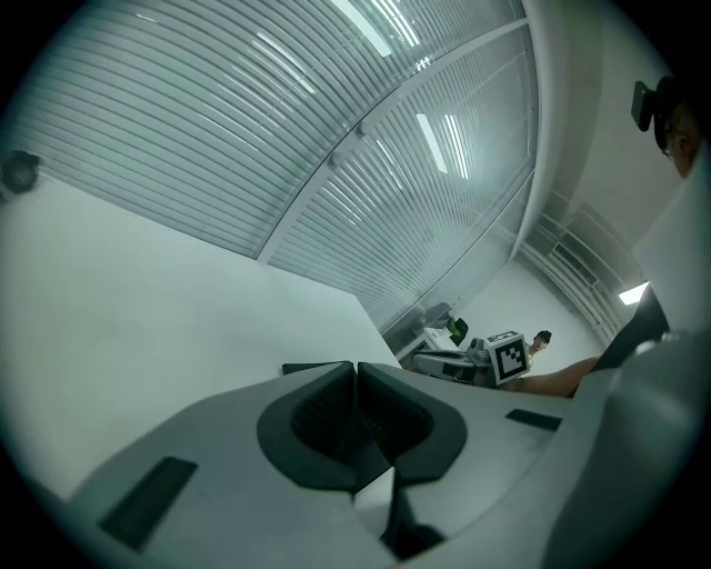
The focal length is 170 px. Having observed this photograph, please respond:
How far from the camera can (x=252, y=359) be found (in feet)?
0.755

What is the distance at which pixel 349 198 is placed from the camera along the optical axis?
0.474 m

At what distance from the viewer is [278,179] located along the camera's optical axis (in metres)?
0.339

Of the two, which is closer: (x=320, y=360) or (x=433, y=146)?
(x=320, y=360)

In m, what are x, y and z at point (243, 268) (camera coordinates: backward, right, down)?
(-0.355, -0.266, -0.038)

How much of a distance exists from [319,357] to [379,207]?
50.8 cm

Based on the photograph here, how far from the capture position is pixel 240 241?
384 mm

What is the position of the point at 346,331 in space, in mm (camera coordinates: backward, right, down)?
(-479, -29, 139)

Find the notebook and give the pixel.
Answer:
[308,366]

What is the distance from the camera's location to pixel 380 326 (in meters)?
1.496

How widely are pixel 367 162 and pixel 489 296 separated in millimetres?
3925

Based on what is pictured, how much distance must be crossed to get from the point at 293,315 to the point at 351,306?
294mm

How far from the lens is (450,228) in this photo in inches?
36.75

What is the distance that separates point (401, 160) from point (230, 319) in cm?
63.7

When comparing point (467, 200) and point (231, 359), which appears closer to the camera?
point (231, 359)

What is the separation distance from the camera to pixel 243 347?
0.764 ft

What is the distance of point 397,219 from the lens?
0.649 meters

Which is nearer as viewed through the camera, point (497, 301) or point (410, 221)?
point (410, 221)
